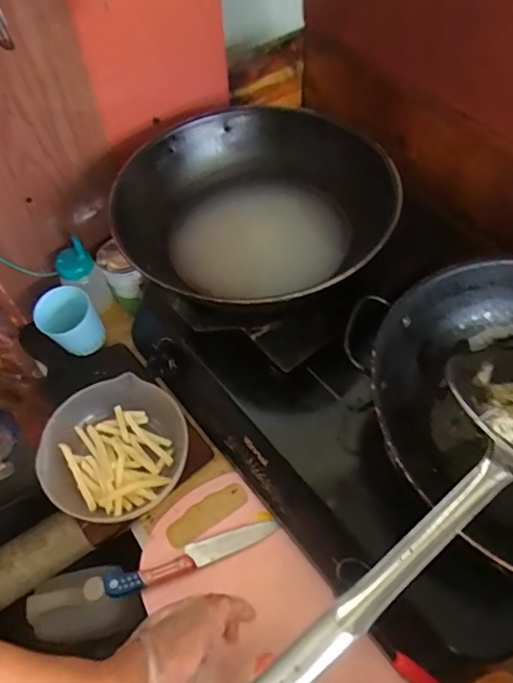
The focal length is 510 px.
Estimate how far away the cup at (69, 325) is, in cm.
70.8
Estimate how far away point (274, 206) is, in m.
0.535
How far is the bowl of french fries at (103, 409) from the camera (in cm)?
62.1
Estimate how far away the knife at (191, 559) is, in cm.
57.8
